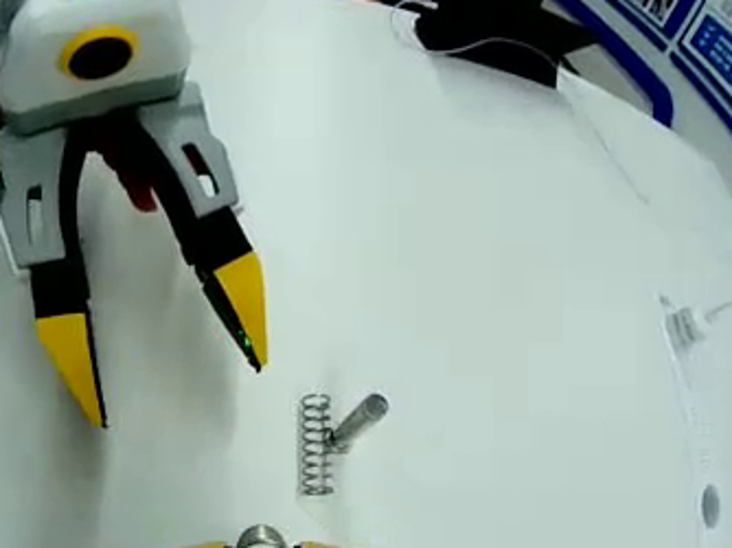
What's the camera's distance to the surface at column 445, row 419?
=> 0.262 m
Distance of the surface at column 299, row 29 relative to the surface at column 136, row 432?
=> 0.472 m
I need the actual distance from the surface at column 134, row 3 to the surface at column 445, row 419, not the on-screen one.
=> 0.255 m
